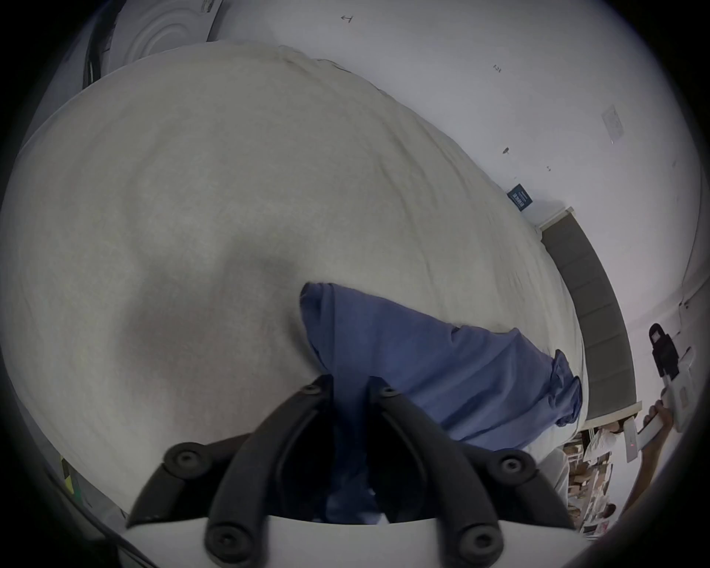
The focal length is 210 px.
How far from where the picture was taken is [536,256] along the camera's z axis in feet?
1.953

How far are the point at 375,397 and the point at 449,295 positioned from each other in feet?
0.463

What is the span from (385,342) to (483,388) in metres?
0.123

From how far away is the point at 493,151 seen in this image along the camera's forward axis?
2.561ft

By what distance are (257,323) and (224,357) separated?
25 millimetres

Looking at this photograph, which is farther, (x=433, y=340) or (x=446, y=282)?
(x=446, y=282)

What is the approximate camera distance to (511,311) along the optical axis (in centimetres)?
26.7

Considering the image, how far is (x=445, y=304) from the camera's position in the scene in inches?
7.16

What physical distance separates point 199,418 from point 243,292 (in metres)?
0.070

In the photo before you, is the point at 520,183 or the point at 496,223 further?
the point at 520,183

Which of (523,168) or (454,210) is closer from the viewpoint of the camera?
(454,210)

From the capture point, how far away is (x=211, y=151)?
124 mm

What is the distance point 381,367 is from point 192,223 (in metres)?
0.144

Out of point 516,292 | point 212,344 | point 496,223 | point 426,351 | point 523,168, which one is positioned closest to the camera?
point 212,344

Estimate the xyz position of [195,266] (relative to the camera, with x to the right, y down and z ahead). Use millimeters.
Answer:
(-87, -10, 94)

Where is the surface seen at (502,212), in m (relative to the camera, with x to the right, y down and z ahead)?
(0.462, -0.227, 0.530)

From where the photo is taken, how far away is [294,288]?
11.9cm

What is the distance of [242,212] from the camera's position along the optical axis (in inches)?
4.74

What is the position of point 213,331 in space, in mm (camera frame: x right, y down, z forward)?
(-70, 23, 88)

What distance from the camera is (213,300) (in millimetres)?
93

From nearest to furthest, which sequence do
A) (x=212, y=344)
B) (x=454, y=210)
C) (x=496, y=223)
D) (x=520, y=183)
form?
(x=212, y=344) → (x=454, y=210) → (x=496, y=223) → (x=520, y=183)

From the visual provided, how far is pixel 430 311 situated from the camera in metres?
0.167

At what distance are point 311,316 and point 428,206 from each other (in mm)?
207
